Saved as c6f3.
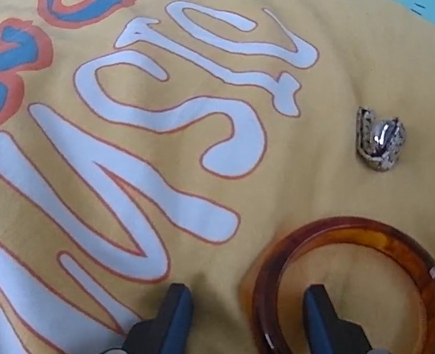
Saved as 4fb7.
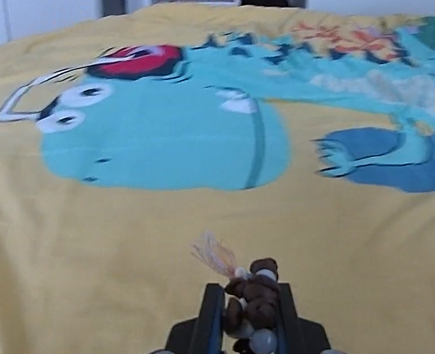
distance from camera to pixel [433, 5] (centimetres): 122.8
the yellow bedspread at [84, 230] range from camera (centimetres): 29.8
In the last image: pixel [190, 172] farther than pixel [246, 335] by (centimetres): 26.1
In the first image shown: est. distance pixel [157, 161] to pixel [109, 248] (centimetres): 4.1
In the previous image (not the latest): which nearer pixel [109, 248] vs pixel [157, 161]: pixel [109, 248]
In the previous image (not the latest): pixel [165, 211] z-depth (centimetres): 11.9
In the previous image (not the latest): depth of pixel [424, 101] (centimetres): 18.6
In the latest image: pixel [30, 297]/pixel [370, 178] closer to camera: pixel [30, 297]
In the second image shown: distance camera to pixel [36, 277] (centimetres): 25.8
